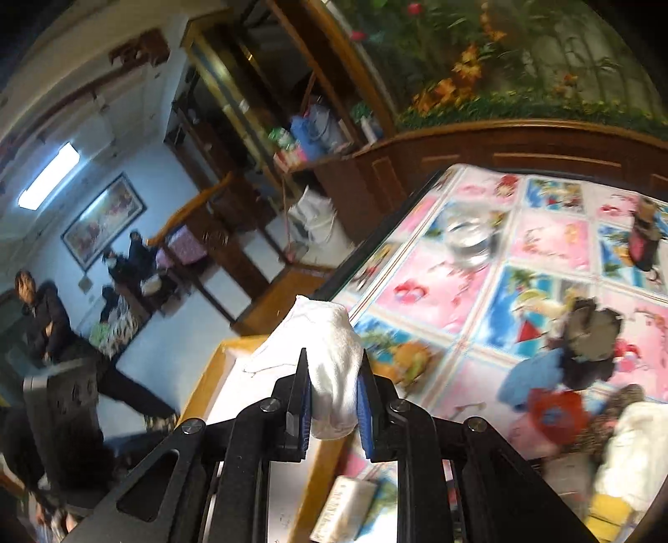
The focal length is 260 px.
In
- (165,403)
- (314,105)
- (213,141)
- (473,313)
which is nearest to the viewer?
(473,313)

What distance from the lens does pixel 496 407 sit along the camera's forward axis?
18.1 centimetres

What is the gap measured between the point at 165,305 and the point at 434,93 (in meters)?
4.093

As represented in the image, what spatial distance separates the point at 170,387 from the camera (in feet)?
6.389

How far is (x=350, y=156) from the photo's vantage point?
135.4cm

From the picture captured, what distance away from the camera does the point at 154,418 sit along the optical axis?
60.23 inches

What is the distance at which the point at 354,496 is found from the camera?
0.502 feet

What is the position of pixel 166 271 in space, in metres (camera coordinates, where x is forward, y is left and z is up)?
(2.958, 2.198, 0.235)

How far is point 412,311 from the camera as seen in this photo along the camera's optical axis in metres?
0.316

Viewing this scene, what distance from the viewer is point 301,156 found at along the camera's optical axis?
1710 mm

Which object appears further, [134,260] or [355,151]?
[134,260]

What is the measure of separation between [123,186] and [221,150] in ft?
7.660

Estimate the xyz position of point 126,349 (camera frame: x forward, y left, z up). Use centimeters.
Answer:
(331.1, 350.5, -105.5)

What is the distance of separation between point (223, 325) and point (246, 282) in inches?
54.58

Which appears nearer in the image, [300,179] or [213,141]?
[300,179]

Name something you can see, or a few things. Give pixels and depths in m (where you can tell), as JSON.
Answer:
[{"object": "glass bowl", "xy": [468, 242]}, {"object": "white cloth", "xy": [326, 334], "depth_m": 0.107}, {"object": "pale packet", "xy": [342, 510]}, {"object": "patterned tablecloth", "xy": [430, 288], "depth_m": 0.328}]

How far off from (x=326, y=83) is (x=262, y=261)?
2.016m

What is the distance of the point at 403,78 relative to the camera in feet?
3.183
